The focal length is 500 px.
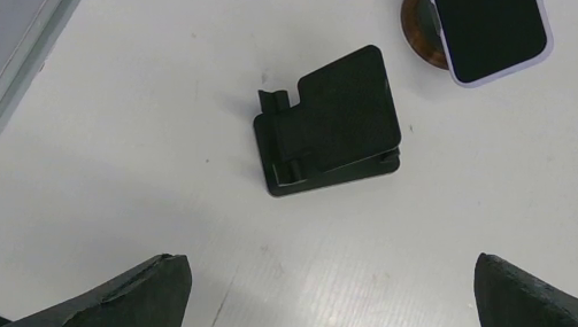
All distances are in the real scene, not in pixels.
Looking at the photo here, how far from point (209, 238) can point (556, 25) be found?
382mm

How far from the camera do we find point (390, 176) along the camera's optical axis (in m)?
0.424

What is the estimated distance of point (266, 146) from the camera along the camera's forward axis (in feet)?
1.337

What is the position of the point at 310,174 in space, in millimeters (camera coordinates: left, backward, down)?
(-16, -351, 9)

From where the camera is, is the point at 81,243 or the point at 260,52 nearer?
the point at 81,243

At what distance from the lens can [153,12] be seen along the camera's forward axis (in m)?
0.436

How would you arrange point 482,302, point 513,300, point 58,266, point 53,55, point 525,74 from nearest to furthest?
point 513,300, point 482,302, point 58,266, point 53,55, point 525,74

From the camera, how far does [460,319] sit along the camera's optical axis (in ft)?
1.320

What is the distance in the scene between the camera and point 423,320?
1.311 ft

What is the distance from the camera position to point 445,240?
416 mm

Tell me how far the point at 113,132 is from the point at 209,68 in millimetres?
93

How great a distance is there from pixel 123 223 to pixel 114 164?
4.7 centimetres

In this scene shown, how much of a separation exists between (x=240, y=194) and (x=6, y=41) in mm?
226

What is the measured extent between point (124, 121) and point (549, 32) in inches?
12.82

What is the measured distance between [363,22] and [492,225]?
21.4 cm

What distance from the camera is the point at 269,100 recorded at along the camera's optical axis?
1.199 ft

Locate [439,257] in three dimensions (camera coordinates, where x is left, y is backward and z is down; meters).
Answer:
(-0.129, -0.412, 0.081)

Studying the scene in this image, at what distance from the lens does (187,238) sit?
0.398m

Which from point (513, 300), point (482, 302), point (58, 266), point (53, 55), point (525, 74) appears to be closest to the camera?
point (513, 300)

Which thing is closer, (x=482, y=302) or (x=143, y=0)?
(x=482, y=302)

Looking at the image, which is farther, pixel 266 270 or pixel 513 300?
pixel 266 270

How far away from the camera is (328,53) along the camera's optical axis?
443 mm

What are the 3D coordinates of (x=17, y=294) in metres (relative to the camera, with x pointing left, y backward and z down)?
(0.200, -0.379, 0.098)
